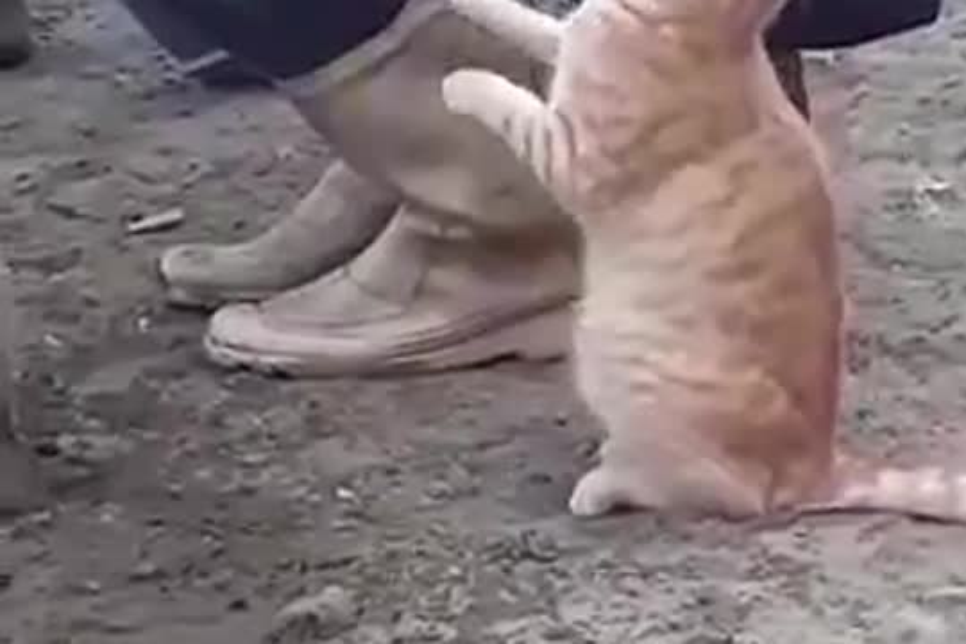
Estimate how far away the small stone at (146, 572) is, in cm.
192.0
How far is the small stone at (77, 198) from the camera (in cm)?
276.6
